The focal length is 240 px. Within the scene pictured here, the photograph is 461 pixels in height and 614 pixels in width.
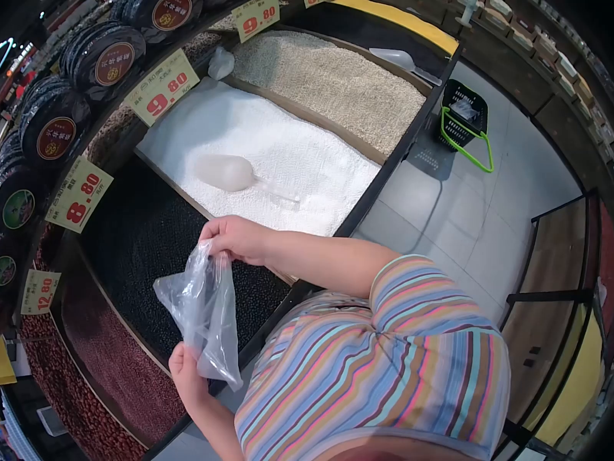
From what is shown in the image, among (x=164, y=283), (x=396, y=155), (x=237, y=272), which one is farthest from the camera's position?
(x=396, y=155)

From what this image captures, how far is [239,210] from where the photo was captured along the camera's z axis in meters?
0.573

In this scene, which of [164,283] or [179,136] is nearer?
[164,283]

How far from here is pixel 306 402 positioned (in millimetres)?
200

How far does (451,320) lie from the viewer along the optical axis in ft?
0.572

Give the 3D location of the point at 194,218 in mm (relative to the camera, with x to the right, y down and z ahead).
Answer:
(-288, -33, 562)

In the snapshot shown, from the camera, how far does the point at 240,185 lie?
22.61 inches

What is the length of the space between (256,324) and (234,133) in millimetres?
520

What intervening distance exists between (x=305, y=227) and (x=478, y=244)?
1.393 meters

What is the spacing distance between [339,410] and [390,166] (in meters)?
0.583

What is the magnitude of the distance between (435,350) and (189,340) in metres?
0.340

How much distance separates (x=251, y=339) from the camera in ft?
1.712

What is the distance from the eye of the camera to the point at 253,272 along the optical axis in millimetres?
560

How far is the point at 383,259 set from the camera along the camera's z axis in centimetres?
36.2

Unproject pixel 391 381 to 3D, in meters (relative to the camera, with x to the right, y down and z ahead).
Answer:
(0.073, 0.124, 0.159)

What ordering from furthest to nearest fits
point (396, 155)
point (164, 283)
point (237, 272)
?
point (396, 155) → point (237, 272) → point (164, 283)

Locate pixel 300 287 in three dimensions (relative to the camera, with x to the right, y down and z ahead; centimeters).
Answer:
(-1.4, 13.2, 54.2)

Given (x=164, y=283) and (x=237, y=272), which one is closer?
(x=164, y=283)

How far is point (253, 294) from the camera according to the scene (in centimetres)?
54.6

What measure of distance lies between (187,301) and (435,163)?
174.3 cm

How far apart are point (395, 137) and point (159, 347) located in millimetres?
897

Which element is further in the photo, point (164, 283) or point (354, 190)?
point (354, 190)

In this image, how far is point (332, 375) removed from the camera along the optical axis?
208 millimetres
